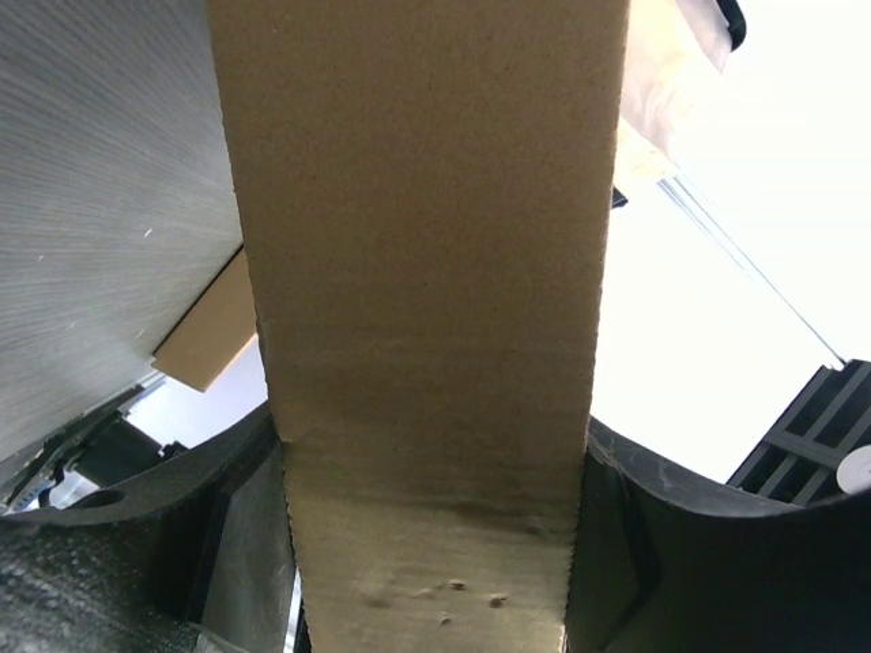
Distance from the end of the fingers to the box at pixel column 422, row 272, please.
A. 13.0 cm
B. 23.2 cm
C. 7.3 cm
C
